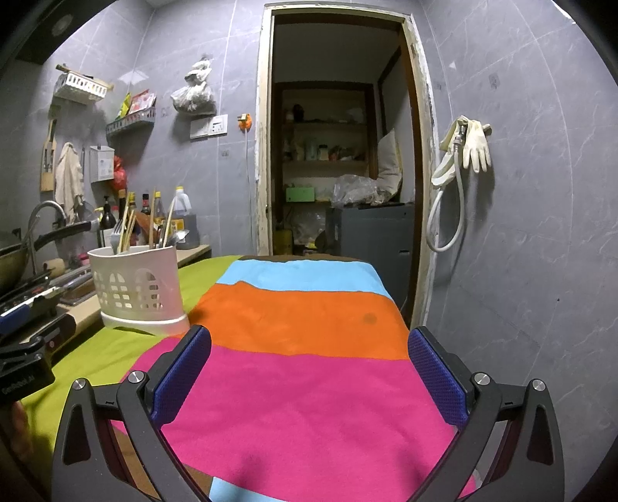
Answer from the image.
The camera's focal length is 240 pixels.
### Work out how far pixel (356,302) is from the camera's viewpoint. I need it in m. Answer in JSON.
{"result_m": 0.397}

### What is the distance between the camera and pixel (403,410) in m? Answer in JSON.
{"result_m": 0.167}

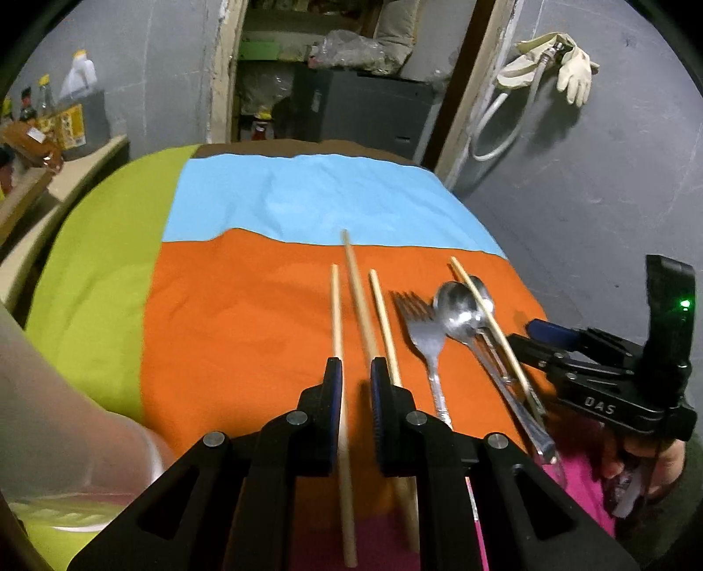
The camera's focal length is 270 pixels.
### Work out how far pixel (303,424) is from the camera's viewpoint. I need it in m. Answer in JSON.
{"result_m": 0.074}

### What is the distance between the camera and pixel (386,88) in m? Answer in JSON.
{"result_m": 0.818}

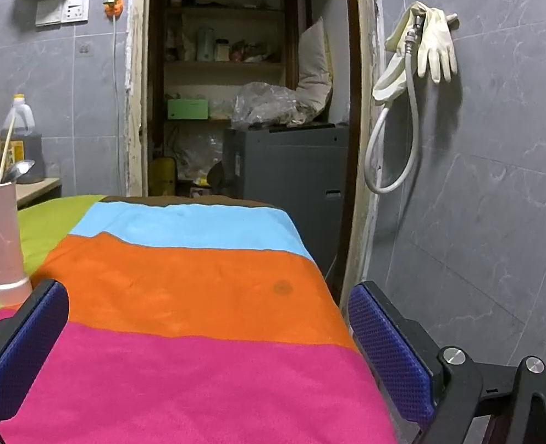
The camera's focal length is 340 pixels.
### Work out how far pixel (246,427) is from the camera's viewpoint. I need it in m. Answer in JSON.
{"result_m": 0.186}

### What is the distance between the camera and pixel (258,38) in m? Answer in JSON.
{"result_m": 2.009}

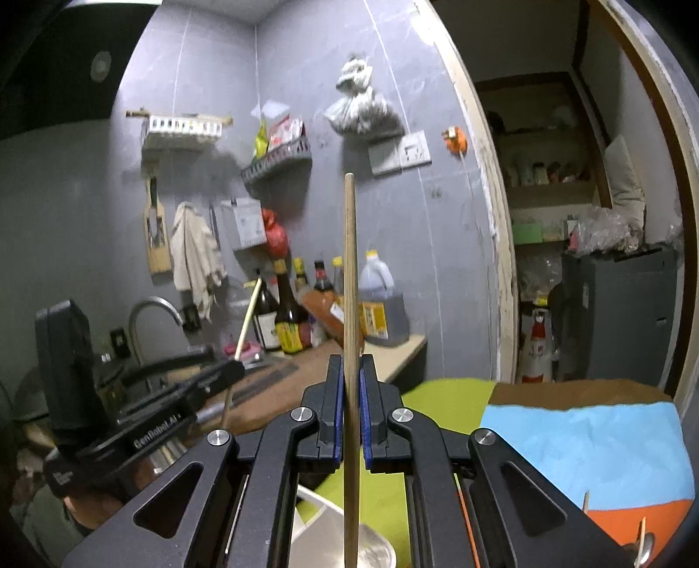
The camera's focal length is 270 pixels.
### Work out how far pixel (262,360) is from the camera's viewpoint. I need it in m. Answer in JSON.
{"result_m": 0.737}

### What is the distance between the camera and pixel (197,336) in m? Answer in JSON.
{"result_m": 0.708}

